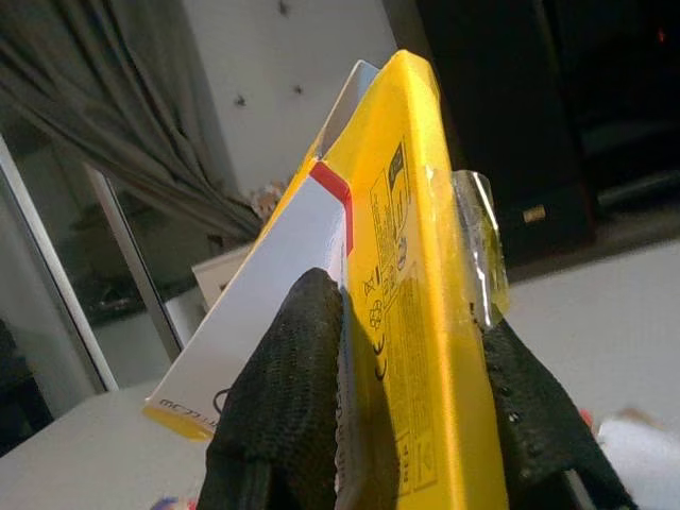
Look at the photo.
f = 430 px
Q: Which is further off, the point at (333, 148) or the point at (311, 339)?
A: the point at (333, 148)
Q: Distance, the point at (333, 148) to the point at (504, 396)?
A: Approximately 8.5 cm.
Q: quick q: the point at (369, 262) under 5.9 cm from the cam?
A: No.
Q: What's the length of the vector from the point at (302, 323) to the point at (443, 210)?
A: Roughly 3.0 cm in a straight line.
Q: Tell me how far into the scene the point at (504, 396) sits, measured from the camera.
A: 6.2 cm from the camera.
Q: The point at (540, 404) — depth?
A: That's 6.1 cm.
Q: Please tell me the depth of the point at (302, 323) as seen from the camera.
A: The camera is 7.4 cm from the point at (302, 323).
